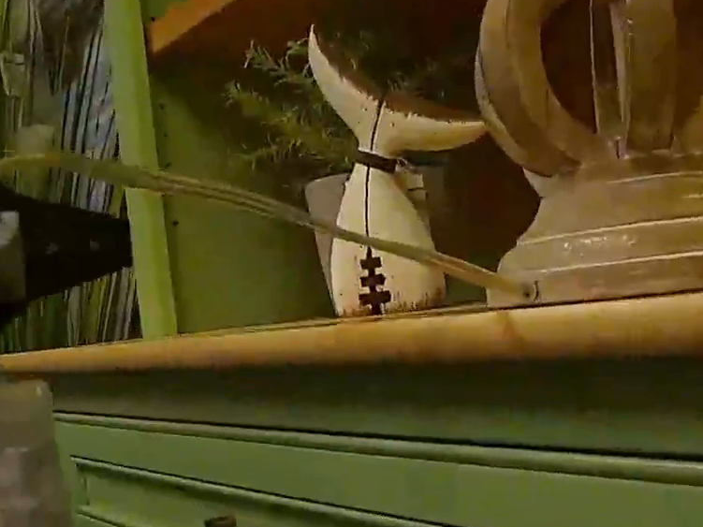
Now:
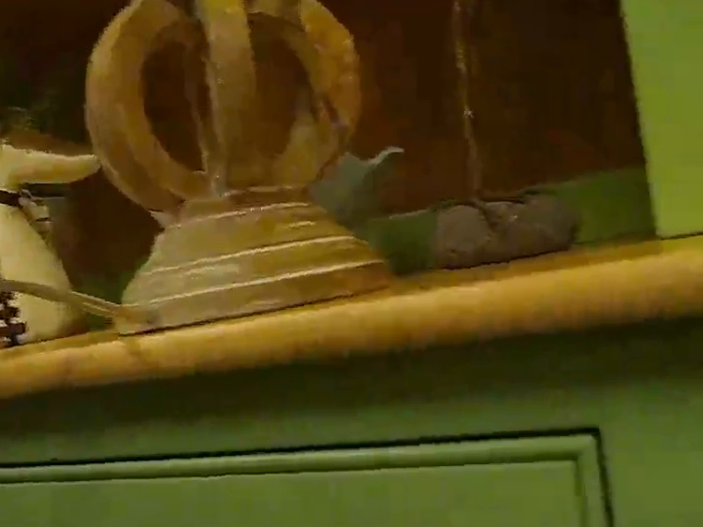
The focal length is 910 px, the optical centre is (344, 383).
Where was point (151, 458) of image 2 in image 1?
[511, 445]
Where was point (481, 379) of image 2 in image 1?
out of view
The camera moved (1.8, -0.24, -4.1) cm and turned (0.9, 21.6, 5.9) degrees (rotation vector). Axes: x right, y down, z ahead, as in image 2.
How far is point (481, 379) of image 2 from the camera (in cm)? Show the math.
Same point in image 1: out of view, so can't triangulate
Depth: about 33.3 cm
